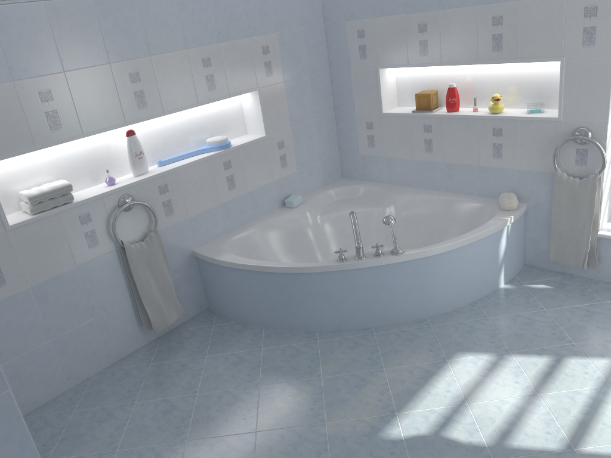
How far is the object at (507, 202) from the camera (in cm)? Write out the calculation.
Edges: (498, 201), (518, 201)
Physical size: about 12.5 cm
Size in the image = 518 - 498 = 20 px
Focal length: about 530 px
Depth = focal length * physical size / size in the image = 530 * 12.5 / 20 = 331.2 cm
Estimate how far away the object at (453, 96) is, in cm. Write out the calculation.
Edges: (452, 83), (452, 112)
Physical size: about 19.6 cm
Size in the image = 112 - 83 = 29 px
Depth = focal length * physical size / size in the image = 530 * 19.6 / 29 = 358.2 cm
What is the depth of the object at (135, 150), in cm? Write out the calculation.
Edges: (130, 129), (141, 175)
Physical size: about 28.3 cm
Size in the image = sqrt((141 - 130)^2 + (175 - 129)^2) = 47 px
Depth = focal length * physical size / size in the image = 530 * 28.3 / 47 = 319.1 cm
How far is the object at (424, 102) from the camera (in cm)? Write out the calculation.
Edges: (415, 101), (438, 101)
Physical size: about 16.3 cm
Size in the image = 438 - 415 = 23 px
Depth = focal length * physical size / size in the image = 530 * 16.3 / 23 = 375.6 cm
